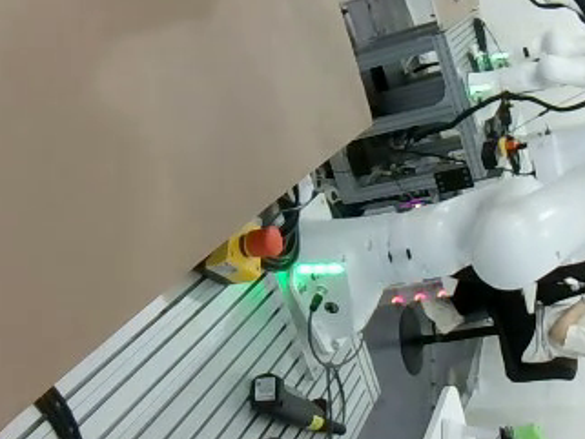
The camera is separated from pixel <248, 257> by 0.829 m.
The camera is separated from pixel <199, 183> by 0.629 m.
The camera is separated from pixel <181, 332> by 0.775 m.
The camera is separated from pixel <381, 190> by 2.977 m.
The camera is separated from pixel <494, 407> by 3.651 m.
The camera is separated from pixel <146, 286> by 0.546 m.
